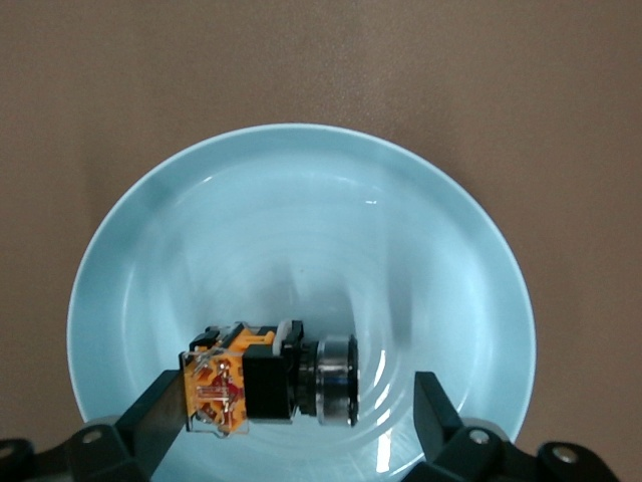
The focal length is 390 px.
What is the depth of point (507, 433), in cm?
16.2
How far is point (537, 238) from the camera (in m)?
0.17
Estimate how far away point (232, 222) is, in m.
0.16
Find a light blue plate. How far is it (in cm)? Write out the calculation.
Position in the image: (324, 226)
Edge pixels: (70, 303), (529, 303)
Size in pixels = 529 - 70 = 459 px
True size ≈ 18.3 cm
Distance = focal length · true size / size in pixels = 390 · 18.3 / 459 = 15.5 cm
